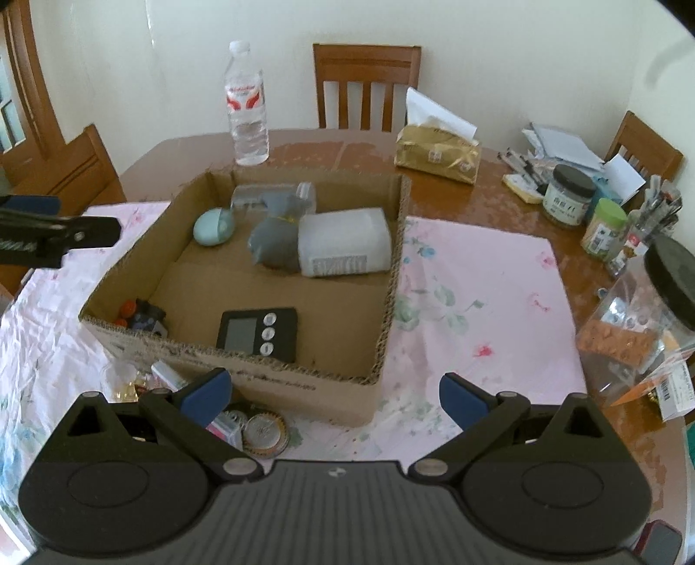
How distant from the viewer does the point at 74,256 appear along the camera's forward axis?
1.239 feet

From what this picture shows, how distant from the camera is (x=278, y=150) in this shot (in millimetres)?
541

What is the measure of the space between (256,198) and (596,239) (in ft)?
1.451

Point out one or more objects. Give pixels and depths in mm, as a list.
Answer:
- pink flowered cloth (474,287): 317 mm

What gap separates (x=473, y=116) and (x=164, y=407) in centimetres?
134.8

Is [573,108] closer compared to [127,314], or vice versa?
[127,314]

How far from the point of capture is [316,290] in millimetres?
297

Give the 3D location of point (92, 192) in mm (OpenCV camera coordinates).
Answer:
(-536, -231, 524)

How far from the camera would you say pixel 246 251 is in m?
0.342

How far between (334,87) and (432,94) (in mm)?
372

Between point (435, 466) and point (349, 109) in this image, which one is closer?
point (435, 466)

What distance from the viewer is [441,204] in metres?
0.418

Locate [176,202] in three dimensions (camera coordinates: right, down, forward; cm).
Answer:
(-18.3, -10.9, 32.1)

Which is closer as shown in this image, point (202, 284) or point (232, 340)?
point (232, 340)

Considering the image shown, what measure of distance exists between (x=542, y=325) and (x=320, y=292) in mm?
228

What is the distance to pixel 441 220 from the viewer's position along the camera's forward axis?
39.4 cm

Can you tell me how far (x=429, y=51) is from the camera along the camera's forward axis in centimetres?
88.2

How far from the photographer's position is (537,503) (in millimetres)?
40
